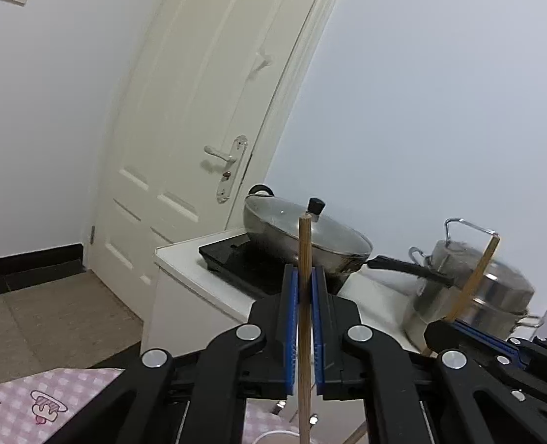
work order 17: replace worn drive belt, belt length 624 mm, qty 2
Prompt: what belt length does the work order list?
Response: 624 mm

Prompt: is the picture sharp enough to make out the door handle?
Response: yes, the handle is easy to make out even though the image is a bit soft.

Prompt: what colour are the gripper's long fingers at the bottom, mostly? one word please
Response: black

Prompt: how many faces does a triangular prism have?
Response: five

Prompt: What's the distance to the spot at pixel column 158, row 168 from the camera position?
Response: Approx. 1.239 m.

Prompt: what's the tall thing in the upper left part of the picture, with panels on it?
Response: a door

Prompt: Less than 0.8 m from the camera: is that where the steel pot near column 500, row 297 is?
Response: Yes.

